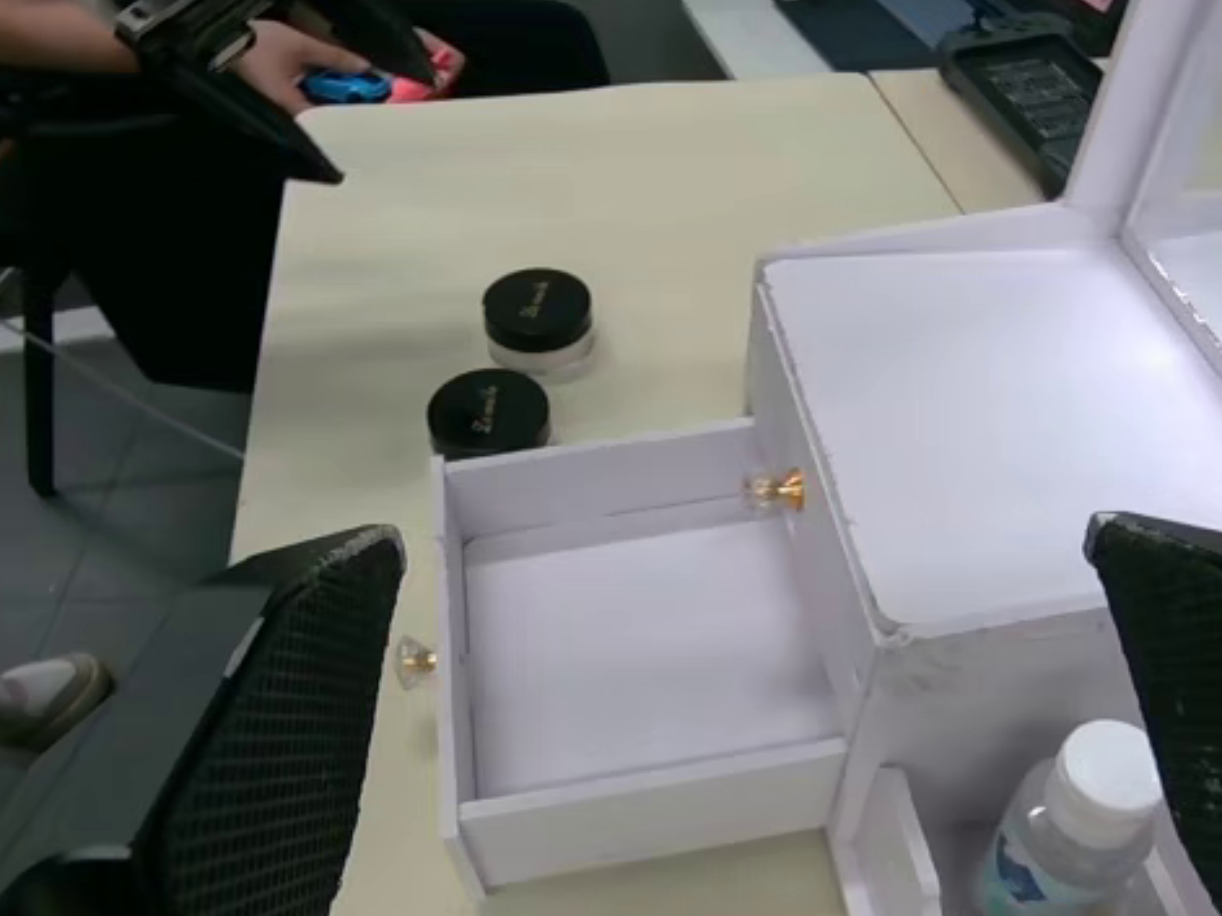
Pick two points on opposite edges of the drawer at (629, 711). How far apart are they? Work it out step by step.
Actual span: about 14.6 cm
Endpoints: (578, 448), (658, 855)
Apparent span = sqrt((658 - 578)^2 + (855 - 448)^2) = 415 px
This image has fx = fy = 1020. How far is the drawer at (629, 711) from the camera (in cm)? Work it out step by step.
Distance from the camera = focal length * actual span / apparent span = 1020 * 14.6 / 415 = 35.9 cm
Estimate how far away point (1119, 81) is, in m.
0.32
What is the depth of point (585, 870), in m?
0.33
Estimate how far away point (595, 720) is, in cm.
35.7
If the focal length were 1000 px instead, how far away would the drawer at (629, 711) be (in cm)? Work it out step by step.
Distance from the camera = focal length * actual span / apparent span = 1000 * 14.6 / 415 = 35.2 cm
